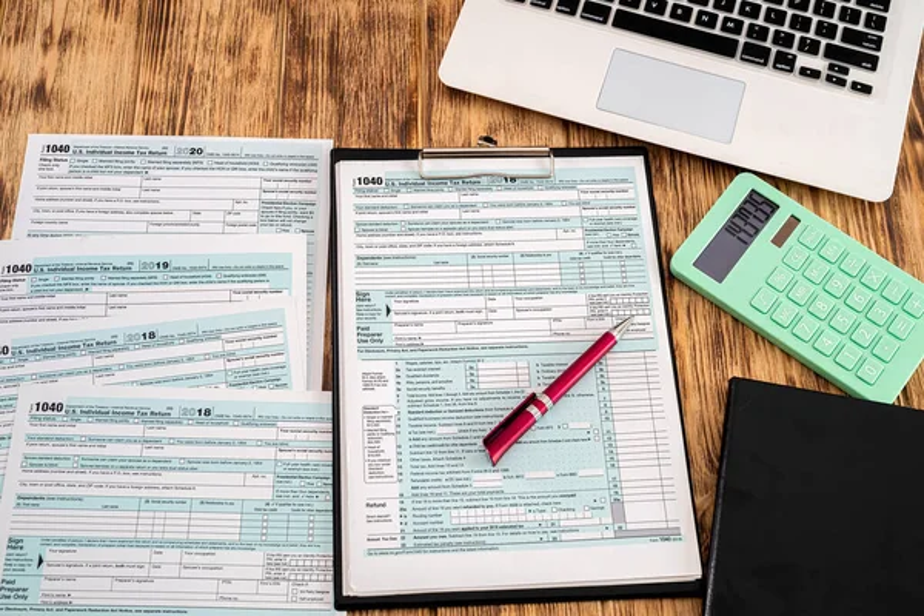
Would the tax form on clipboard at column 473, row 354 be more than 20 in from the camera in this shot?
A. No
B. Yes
B. Yes

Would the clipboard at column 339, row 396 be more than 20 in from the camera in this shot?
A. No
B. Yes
B. Yes

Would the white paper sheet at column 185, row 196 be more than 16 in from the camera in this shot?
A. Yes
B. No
A. Yes

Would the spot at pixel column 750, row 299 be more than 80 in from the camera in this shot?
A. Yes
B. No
B. No

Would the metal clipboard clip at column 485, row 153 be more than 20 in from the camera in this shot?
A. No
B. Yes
B. Yes

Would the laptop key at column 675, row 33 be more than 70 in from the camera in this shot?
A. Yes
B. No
B. No

